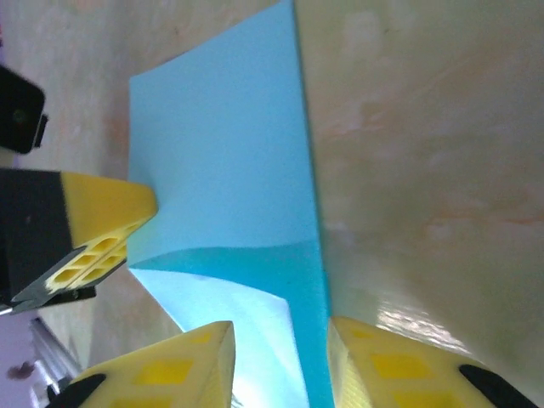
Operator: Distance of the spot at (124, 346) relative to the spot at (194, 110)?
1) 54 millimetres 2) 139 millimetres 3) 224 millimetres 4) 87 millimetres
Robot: 3
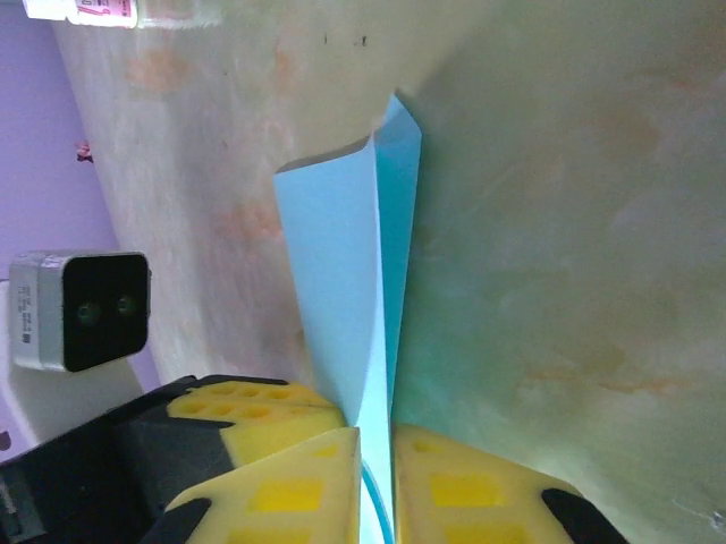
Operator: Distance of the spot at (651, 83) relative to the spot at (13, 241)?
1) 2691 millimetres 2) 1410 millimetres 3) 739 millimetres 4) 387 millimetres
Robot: 3
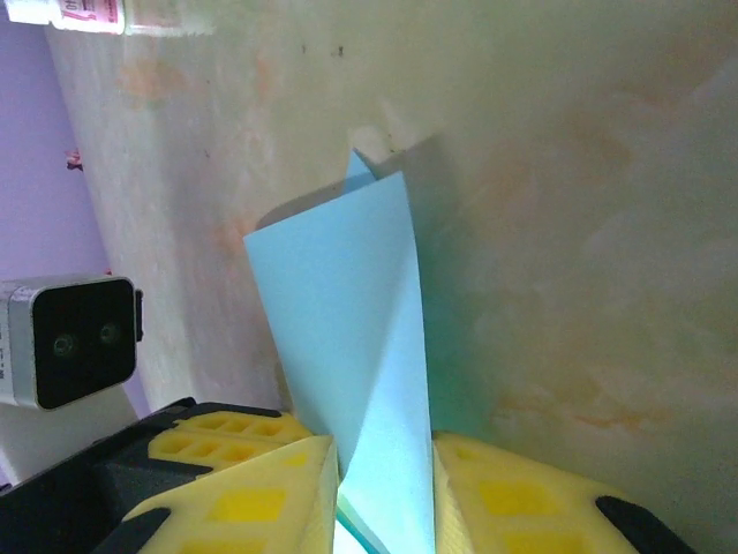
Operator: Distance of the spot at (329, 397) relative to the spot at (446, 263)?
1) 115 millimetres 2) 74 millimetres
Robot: 2
